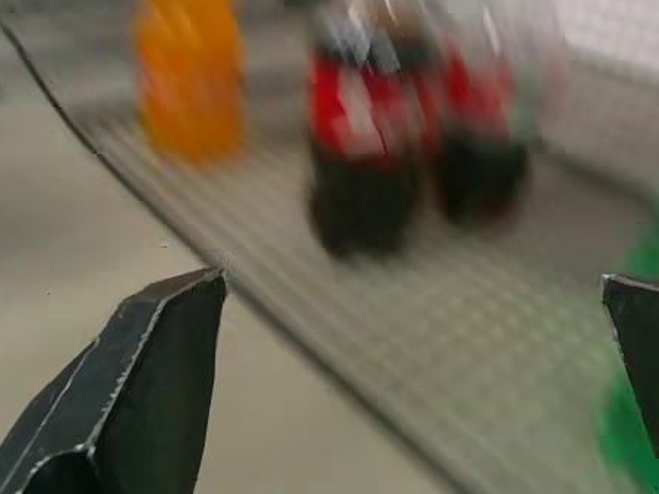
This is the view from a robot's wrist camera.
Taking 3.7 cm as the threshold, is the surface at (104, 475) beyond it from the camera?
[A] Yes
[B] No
A
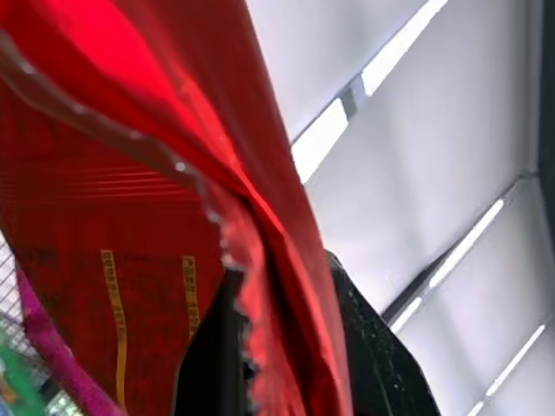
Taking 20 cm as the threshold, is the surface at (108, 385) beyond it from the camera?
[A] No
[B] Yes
A
